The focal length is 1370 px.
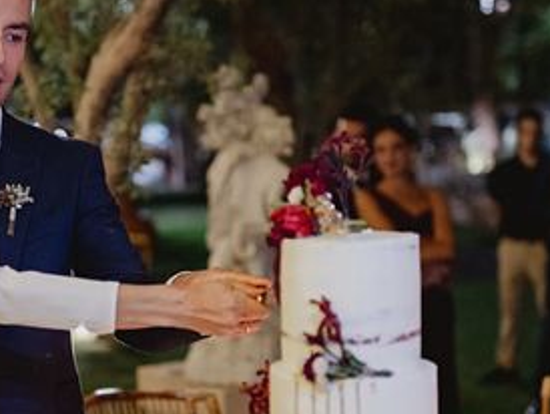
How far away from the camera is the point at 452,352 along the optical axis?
7.69 metres

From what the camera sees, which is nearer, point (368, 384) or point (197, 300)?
point (368, 384)

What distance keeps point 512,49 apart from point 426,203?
2838cm

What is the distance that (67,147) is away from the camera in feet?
10.4

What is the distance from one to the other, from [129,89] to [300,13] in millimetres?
12529

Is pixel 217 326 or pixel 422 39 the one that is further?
pixel 422 39

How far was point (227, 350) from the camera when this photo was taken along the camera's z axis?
8165 millimetres

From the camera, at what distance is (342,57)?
20.0 metres

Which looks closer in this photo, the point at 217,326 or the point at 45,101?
the point at 217,326

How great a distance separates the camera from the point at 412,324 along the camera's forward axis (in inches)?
81.9

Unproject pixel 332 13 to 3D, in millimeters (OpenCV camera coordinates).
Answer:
(813, -2788, 20134)

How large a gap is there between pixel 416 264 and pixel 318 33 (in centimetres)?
1856

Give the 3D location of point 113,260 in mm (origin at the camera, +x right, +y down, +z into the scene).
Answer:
(-370, 121, 3123)

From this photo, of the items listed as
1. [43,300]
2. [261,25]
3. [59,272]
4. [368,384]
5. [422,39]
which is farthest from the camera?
[422,39]

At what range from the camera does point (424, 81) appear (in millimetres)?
31026

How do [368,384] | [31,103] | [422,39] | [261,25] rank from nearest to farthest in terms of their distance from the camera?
[368,384] → [31,103] → [261,25] → [422,39]

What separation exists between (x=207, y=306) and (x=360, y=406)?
0.56m

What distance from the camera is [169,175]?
60.6m

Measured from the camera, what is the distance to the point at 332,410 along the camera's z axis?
2.03m

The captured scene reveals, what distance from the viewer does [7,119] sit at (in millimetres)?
3182

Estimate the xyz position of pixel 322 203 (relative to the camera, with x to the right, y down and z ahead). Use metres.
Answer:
(0.07, 0.00, 2.17)

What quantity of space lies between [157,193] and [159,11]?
40.9 m

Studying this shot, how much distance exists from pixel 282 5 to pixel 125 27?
552 inches
